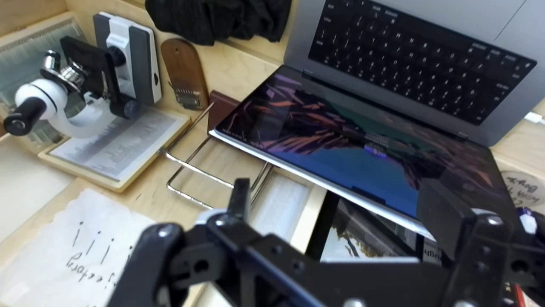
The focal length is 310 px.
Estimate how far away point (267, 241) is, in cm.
9.6
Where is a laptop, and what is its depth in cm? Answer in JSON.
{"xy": [402, 88], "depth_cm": 47.1}
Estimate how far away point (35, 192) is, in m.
0.536
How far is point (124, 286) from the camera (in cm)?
8.4
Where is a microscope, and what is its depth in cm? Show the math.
Pixel: (108, 75)
Edges: (17, 135), (153, 40)
Size in pixels = sqrt((153 - 17)**2 + (135 - 40)**2) = 166 px
Physical size ~ 26.1 cm
Distance from the camera = focal length * physical size / size in pixels = 310 * 26.1 / 166 = 48.7 cm
